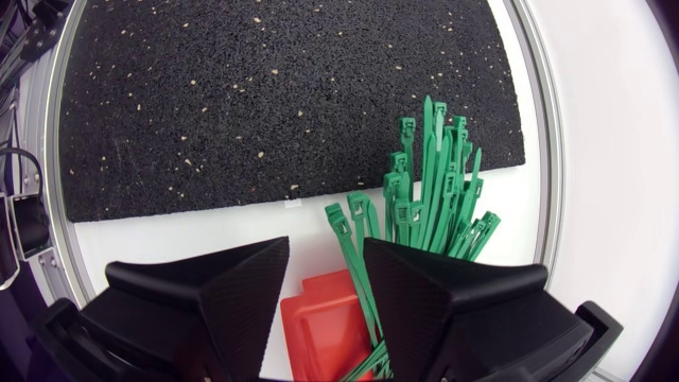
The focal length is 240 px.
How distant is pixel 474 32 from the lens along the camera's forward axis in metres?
0.228

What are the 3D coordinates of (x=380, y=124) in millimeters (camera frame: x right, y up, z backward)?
(46, 49, -210)

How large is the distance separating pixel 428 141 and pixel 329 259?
0.479ft

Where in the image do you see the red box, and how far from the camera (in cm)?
(317, 329), 22.2 cm

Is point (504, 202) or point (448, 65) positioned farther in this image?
point (504, 202)

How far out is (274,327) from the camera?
0.702ft

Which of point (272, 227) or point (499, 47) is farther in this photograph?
point (499, 47)

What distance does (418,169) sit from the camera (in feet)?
0.723

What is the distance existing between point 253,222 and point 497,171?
0.958ft

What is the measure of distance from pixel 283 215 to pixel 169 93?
0.502 feet

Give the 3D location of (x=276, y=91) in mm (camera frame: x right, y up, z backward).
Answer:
(-44, 73, -189)

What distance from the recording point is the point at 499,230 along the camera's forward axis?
0.267m

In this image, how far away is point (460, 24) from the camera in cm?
22.3

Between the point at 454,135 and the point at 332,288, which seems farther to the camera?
the point at 332,288

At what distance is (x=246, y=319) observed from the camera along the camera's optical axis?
6.6 centimetres

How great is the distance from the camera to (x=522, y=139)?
25.2 cm

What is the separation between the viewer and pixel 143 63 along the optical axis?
0.524ft

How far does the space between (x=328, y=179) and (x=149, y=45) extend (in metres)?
0.224
